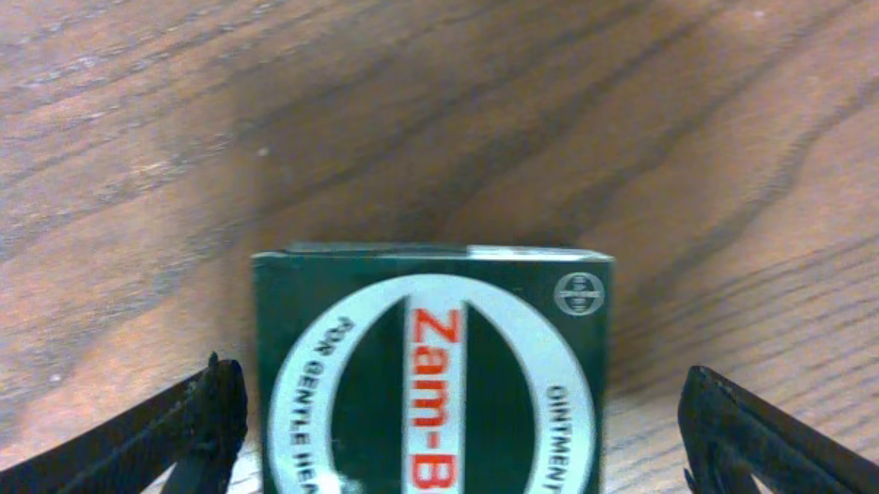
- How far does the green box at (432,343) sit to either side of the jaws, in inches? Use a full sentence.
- The sideways correction needed to align the end effector with the green box is 0.2 inches to the left.
